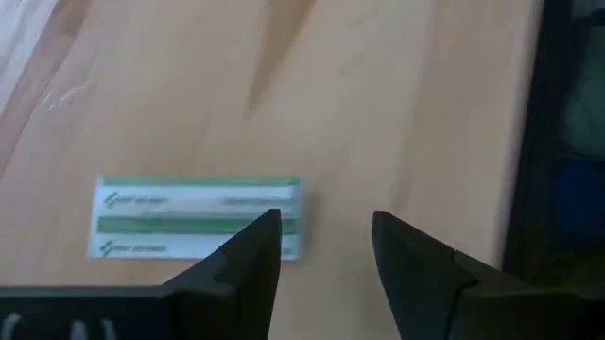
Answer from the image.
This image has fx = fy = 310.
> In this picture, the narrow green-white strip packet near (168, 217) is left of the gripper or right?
Left.
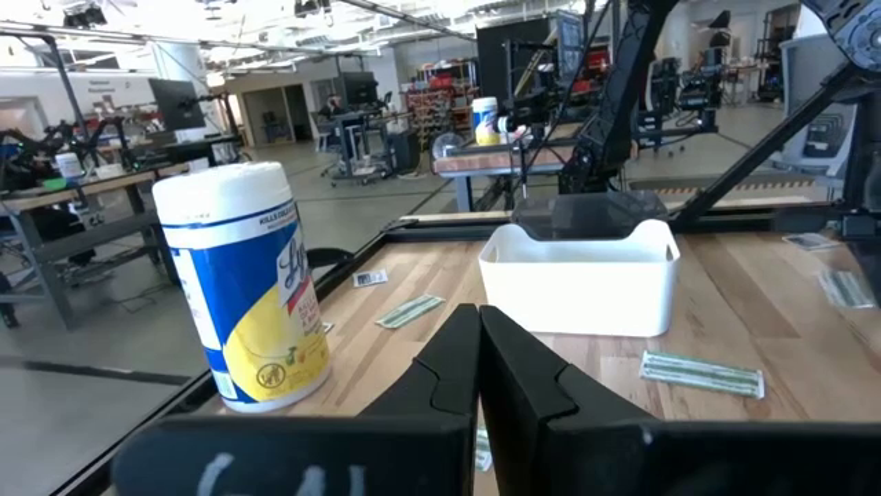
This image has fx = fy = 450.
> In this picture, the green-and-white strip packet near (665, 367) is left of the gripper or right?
Right.
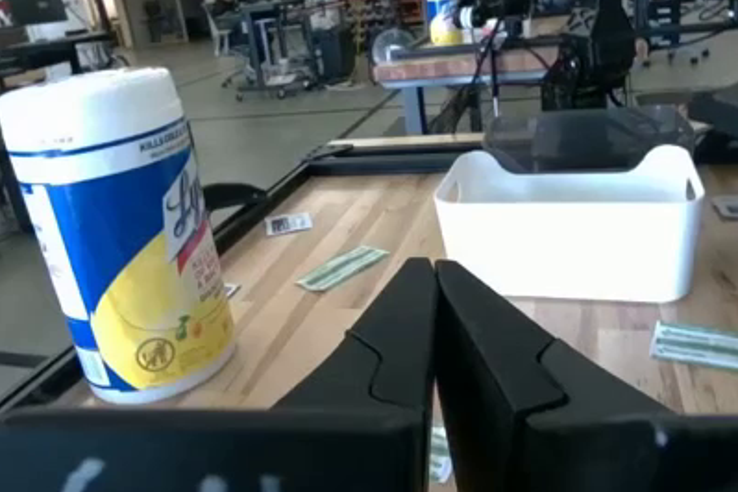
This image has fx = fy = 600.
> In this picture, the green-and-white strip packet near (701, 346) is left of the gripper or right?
Right.
